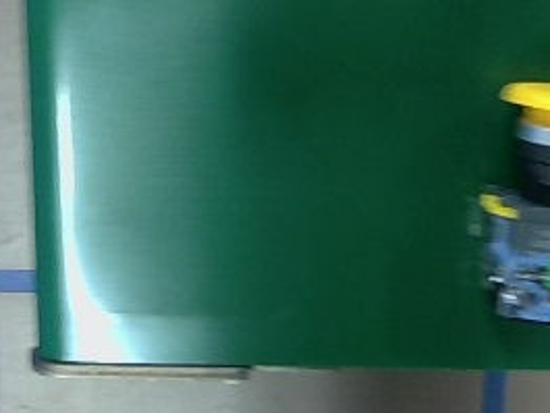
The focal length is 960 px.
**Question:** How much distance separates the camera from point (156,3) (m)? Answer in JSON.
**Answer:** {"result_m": 0.329}

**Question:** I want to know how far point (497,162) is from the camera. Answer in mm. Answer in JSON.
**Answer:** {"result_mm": 347}

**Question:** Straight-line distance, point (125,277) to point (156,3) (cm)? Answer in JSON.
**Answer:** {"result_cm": 9.9}

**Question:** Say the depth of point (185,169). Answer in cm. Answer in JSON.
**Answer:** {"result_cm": 34.3}

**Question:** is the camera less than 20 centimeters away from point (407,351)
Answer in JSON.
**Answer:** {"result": false}

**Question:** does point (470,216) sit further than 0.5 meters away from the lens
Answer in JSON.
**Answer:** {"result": false}

